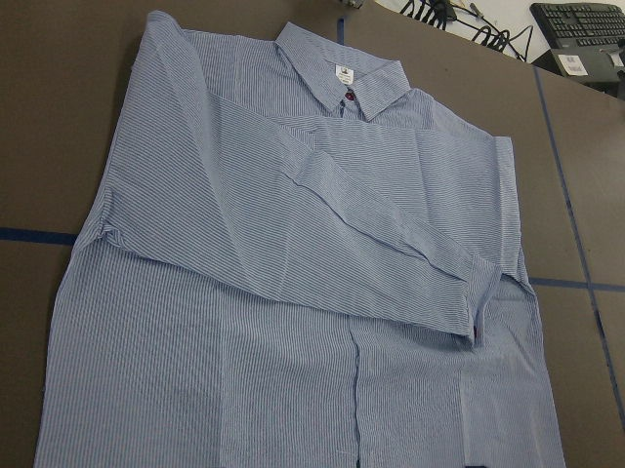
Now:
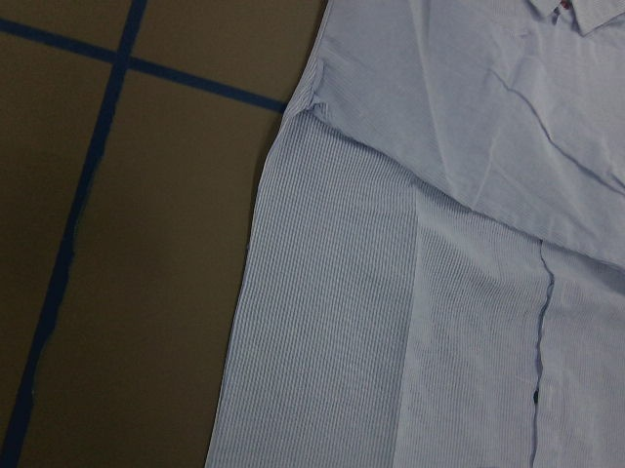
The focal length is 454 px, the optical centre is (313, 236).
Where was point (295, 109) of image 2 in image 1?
[84, 241]
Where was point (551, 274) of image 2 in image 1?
[357, 345]
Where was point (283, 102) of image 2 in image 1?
[74, 235]
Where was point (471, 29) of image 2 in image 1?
[260, 135]
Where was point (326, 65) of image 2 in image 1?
[114, 194]
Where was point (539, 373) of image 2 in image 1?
[359, 442]
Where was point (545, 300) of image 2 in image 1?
[355, 371]
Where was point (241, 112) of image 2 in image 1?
[25, 255]
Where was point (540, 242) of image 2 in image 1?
[347, 316]
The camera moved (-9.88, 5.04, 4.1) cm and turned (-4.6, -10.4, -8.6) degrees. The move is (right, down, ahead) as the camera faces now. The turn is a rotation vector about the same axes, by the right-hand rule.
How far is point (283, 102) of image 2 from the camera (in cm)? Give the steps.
In image 1: (74, 235)
Lens distortion: small
With the camera's turn undone = (74, 235) rotated by (4.6, 10.4, 8.6) degrees = (175, 172)
Shift in x = 175 − 283 = -108 px
Pixels from centre = 175 − 313 = -138 px
Depth = (focal length × move right − pixels from centre × move ahead) / shift = (454 × (-9.88) − (-138) × 4.1) / (-108) = (-4485.52 − (-565.8)) / (-108) = -3919.72 / (-108) = 36.3 cm
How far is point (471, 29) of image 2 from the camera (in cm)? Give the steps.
In image 1: (260, 135)
Lens distortion: small
With the camera's turn undone = (260, 135) rotated by (4.6, 10.4, 8.6) degrees = (361, 95)
Shift in x = 361 − 471 = -110 px
Pixels from centre = 361 − 313 = 48 px
Depth = (focal length × move right − pixels from centre × move ahead) / shift = (454 × (-9.88) − 48 × 4.1) / (-110) = (-4485.52 − 196.8) / (-110) = -4682.32 / (-110) = 42.6 cm
